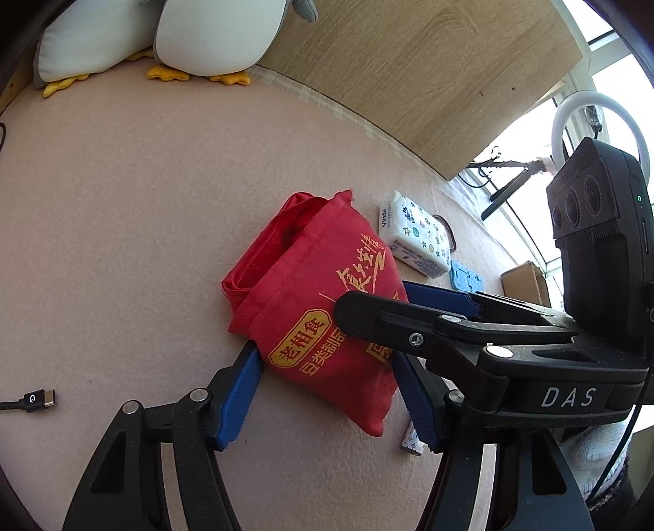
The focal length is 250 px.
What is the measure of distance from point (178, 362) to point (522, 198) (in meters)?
0.864

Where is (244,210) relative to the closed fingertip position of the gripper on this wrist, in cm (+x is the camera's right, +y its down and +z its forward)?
(-5.2, -7.7, 1.6)

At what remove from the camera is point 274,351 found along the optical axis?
4.03 inches

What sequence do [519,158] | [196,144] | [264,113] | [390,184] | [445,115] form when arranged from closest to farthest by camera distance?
[196,144]
[264,113]
[390,184]
[445,115]
[519,158]

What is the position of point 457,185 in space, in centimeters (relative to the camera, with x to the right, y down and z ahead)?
(23.9, -17.2, 40.0)

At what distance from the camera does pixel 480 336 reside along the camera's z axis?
63 mm

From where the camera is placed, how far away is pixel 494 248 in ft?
1.310

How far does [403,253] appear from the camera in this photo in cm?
19.9

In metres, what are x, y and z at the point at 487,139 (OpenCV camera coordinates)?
(0.253, -0.222, 0.298)

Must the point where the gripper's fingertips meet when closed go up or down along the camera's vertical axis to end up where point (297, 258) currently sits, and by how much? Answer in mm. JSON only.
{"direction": "up", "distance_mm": 43}

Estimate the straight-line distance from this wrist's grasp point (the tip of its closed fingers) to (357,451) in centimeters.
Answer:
7.6

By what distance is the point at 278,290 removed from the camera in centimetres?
10.4

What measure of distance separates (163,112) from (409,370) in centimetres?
23.2

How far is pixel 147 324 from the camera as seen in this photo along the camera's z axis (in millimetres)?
96

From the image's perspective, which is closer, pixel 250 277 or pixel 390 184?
pixel 250 277

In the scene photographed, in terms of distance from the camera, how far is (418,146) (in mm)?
326

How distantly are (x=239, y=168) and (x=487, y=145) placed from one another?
381 millimetres

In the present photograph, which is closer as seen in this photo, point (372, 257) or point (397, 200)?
point (372, 257)

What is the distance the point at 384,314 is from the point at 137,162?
16.8 cm

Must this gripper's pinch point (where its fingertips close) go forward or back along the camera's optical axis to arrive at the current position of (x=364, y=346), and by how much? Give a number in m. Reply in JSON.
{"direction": "back", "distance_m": 0.023}

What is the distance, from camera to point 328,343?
0.104 metres

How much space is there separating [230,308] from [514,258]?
640 millimetres

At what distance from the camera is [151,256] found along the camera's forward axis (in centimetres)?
10.6

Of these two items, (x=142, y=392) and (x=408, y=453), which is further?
(x=408, y=453)

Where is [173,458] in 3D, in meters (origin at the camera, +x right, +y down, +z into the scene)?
(-0.073, 0.085, 0.078)

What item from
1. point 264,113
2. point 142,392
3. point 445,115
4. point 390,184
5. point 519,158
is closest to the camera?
point 142,392

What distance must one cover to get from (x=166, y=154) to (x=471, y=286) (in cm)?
32.5
